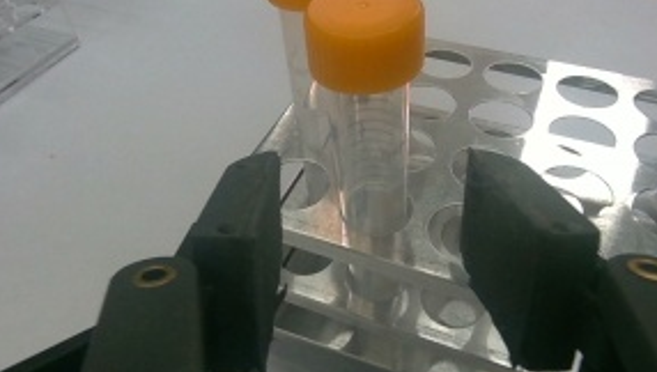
closer to camera: the point at (462, 161) or the point at (3, 361)? Reply in plain English.

the point at (462, 161)

Between the point at (412, 324) and the point at (501, 249), what's closest to the camera? Reply in plain English.

Closer: the point at (501, 249)

the depth at the point at (288, 292) in meters? Reply in plain English.

The camera is 0.151 m from the point at (288, 292).

Which is farther away in this picture, the point at (545, 49) or the point at (352, 47)? Reply in plain English.

The point at (545, 49) sits farther back.

If you stretched a string from the point at (412, 324) straight to the point at (352, 47), how long would it be in meters? Reply in plain English.

~0.087 m

